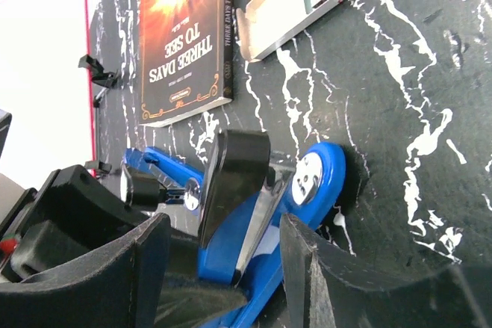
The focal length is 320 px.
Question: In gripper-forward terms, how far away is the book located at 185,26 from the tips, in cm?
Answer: 21.8

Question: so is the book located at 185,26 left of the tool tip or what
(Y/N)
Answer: Y

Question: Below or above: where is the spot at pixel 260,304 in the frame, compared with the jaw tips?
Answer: below

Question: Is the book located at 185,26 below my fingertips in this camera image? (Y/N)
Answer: N

